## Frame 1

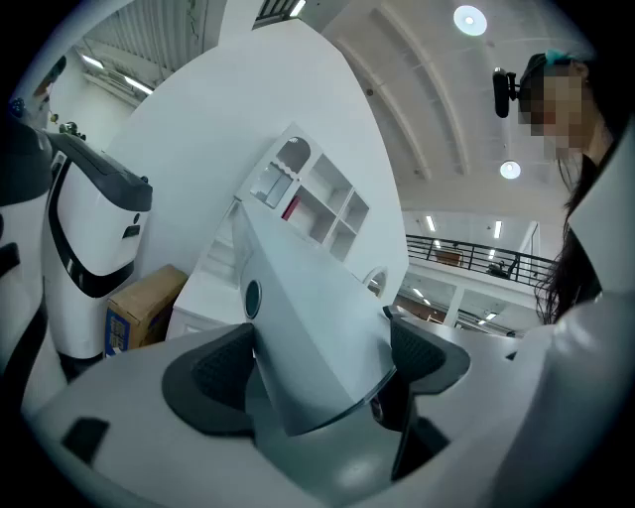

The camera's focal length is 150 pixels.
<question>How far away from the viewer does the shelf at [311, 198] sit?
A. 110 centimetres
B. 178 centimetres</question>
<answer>A</answer>
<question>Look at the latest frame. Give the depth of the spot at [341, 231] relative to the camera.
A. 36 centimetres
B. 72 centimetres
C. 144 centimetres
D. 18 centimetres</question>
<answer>C</answer>
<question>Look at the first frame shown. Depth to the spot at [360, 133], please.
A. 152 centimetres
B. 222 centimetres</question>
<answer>A</answer>
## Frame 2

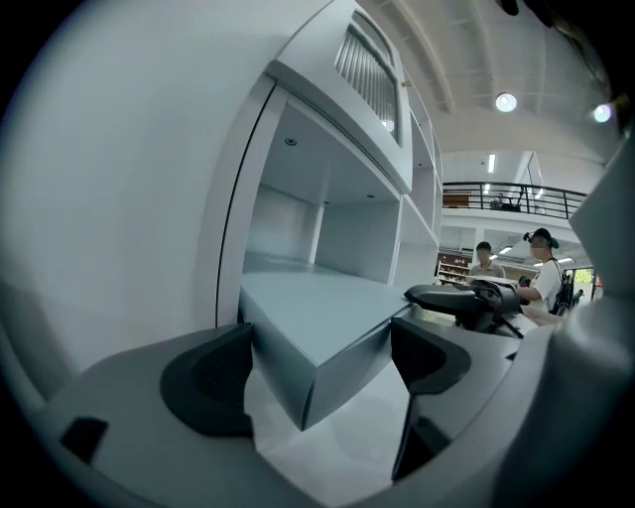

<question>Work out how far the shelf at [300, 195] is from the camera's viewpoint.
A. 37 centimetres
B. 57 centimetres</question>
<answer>A</answer>
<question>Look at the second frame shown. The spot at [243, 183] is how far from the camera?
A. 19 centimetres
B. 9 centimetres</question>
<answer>B</answer>
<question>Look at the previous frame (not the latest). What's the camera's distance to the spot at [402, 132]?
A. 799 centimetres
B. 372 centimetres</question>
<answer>B</answer>
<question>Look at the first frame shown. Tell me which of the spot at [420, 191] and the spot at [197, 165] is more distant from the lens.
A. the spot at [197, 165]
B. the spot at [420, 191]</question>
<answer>B</answer>
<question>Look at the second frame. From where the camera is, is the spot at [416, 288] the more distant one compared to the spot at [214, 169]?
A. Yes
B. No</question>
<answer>A</answer>
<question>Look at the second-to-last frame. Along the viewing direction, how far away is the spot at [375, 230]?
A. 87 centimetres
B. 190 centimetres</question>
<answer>B</answer>
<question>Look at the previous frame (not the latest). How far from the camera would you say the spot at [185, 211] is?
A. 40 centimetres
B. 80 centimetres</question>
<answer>B</answer>
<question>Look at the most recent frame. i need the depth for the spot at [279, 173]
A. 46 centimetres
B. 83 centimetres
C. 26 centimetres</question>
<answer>C</answer>
